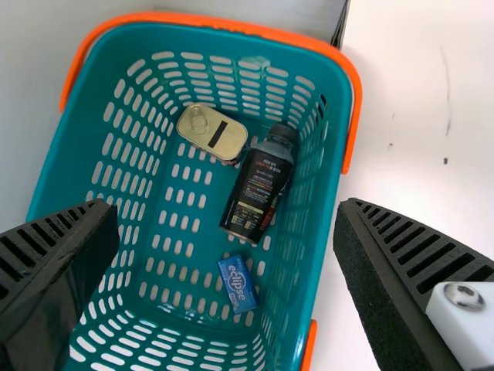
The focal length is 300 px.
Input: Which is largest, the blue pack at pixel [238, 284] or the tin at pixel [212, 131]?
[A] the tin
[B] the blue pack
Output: A
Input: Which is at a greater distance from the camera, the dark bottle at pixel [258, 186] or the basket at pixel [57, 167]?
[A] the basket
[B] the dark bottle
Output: B
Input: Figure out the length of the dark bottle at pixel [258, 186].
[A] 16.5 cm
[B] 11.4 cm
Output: A
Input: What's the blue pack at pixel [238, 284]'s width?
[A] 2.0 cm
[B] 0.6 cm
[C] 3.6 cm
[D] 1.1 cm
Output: C
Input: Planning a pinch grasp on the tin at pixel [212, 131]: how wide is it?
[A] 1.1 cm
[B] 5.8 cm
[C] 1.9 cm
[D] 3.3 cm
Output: B
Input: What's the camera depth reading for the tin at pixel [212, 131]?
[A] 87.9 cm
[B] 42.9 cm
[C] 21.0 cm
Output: B
